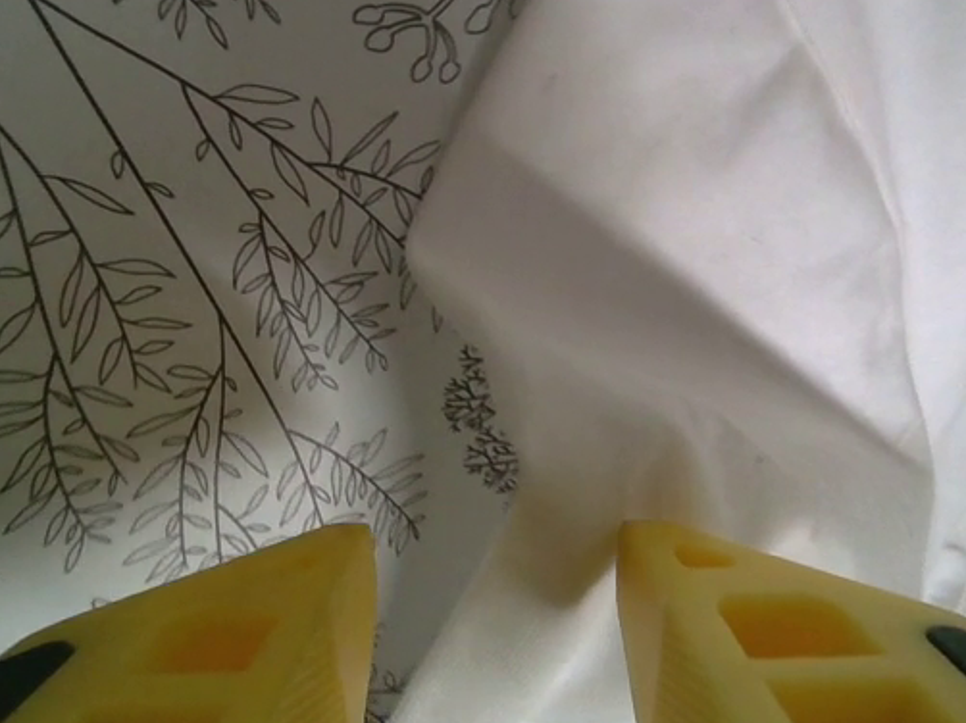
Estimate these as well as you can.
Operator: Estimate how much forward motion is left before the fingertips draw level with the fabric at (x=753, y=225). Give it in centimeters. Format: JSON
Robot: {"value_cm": 6.2}
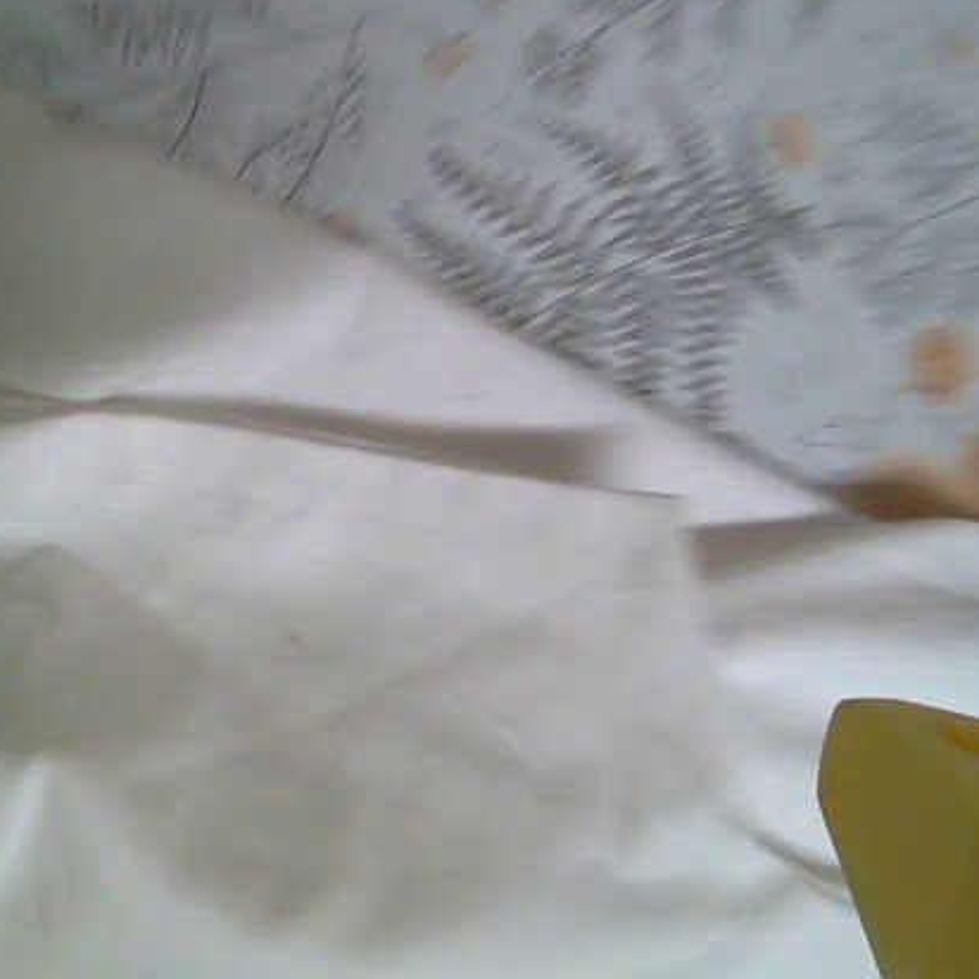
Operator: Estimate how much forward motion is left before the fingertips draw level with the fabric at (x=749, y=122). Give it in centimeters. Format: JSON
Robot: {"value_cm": 21.4}
